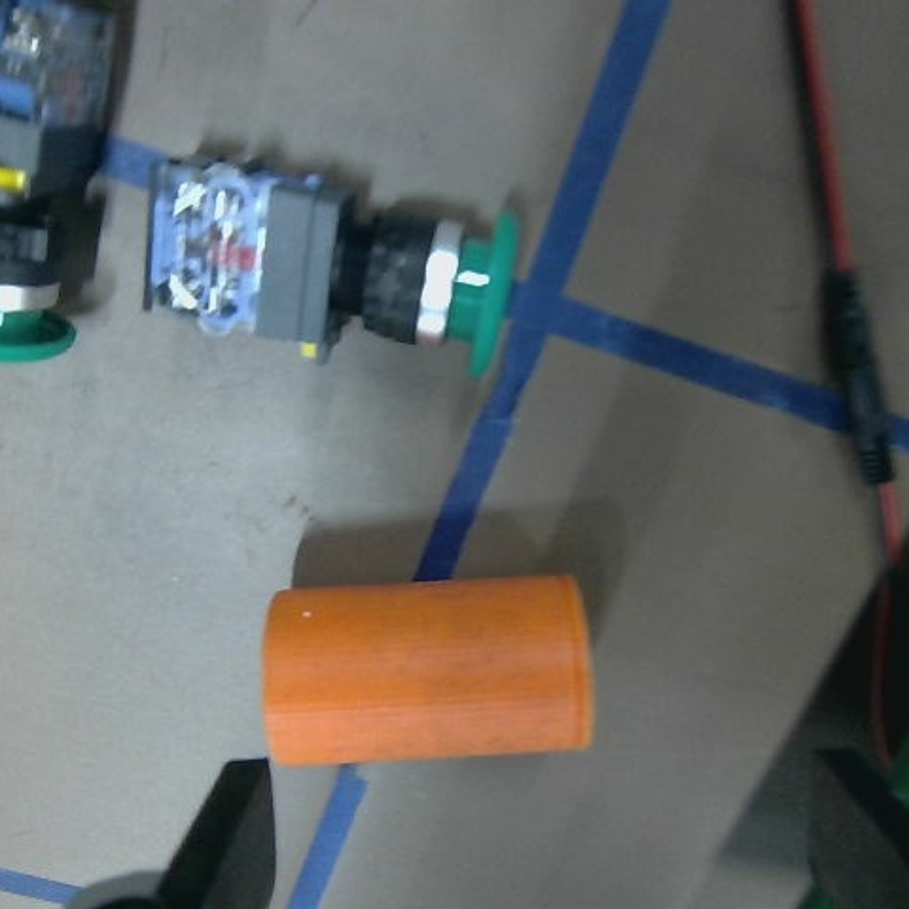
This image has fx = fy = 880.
To line up with the orange cylinder, the gripper must shift left.
For the arm to point straight at the black connector, its up/down shift in the gripper's own frame is 3.1 inches up.
The approach-axis offset between the TCP and the black connector is 2.8 inches.
Seen from the camera, the orange cylinder lies at a depth of 8.6 inches.
Compared with the fingertips, the black connector sits off to the side by 3.3 inches to the right.
